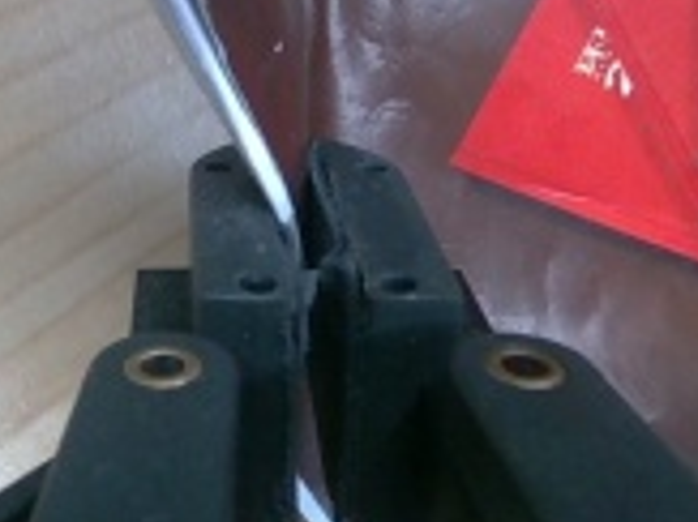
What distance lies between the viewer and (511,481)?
6.4 centimetres

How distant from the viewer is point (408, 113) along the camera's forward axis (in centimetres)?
16.7

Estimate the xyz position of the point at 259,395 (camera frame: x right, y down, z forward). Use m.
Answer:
(-0.008, 0.011, 0.080)

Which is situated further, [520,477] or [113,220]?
[113,220]

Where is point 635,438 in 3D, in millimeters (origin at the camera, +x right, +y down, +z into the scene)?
(19, 12, 69)

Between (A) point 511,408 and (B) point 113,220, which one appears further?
(B) point 113,220

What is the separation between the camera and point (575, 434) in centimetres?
6.9

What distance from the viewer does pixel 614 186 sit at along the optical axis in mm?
184

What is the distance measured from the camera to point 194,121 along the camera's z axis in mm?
148

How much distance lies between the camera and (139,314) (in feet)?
0.284

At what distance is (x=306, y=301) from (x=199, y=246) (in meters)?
0.011

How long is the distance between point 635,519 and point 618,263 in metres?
0.128

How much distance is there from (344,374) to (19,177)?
0.233ft

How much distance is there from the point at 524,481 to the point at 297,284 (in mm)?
30

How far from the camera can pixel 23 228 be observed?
127 millimetres

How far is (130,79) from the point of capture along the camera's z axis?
5.72 inches

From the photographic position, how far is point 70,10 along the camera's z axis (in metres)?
0.144

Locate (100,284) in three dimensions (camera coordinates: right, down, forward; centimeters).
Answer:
(-3.6, 0.4, 13.0)
